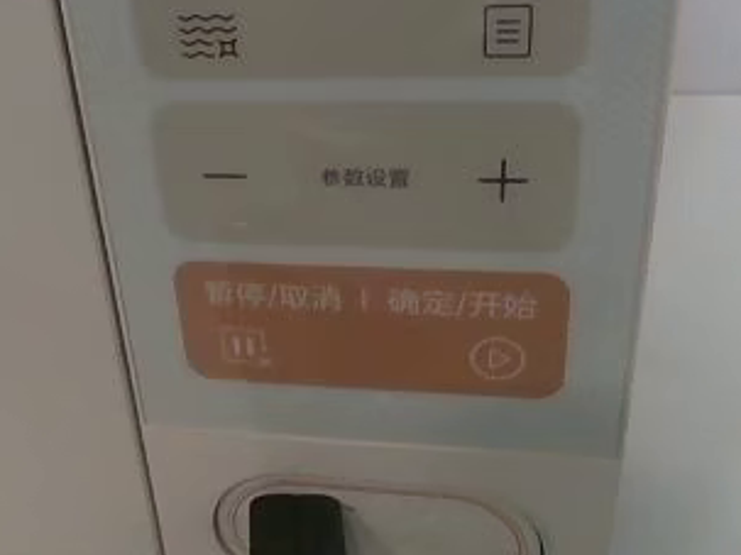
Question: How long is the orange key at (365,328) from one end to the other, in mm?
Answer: 58 millimeters end to end.

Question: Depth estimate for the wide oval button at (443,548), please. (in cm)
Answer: About 16.4 centimeters.

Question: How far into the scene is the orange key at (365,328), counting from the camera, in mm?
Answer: Estimated at 144 millimeters.

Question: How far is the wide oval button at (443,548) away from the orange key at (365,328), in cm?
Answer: ~4.8 centimeters

